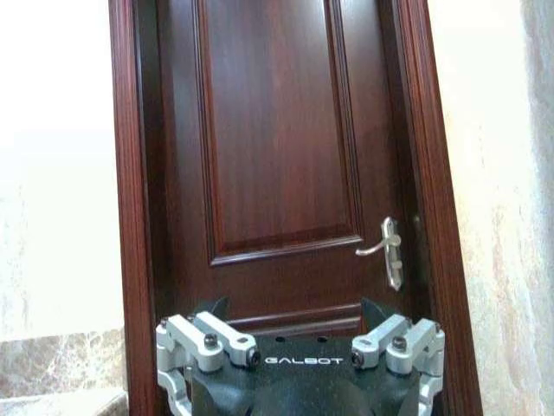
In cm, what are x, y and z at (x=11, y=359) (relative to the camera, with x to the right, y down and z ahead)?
(-71.3, 29.3, 74.3)

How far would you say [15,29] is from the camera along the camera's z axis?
2.823ft

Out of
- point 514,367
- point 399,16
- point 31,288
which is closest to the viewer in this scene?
point 514,367

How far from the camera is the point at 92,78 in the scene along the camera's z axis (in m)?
0.814

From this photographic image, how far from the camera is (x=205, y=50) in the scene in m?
0.866

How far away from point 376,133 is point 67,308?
914 mm

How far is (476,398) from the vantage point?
601 millimetres

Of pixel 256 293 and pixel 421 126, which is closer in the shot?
pixel 421 126

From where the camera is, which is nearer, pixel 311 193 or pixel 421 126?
pixel 421 126

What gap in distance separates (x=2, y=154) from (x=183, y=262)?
0.588 metres

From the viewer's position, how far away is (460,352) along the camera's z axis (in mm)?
615

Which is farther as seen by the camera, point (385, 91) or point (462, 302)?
point (385, 91)

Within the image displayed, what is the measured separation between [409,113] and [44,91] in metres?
1.031

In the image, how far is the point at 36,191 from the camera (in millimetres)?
802

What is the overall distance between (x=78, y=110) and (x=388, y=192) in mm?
900

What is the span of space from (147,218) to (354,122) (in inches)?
23.61

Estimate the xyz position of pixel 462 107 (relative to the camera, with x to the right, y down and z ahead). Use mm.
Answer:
(434, -186, 670)

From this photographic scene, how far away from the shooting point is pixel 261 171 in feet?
2.689

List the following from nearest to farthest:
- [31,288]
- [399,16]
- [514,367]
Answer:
[514,367] < [399,16] < [31,288]

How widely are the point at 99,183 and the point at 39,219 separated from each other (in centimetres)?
19.3

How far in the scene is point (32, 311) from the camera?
763 millimetres

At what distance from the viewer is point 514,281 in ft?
2.066

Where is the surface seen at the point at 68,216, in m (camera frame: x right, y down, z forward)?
(-0.595, 0.010, 0.781)
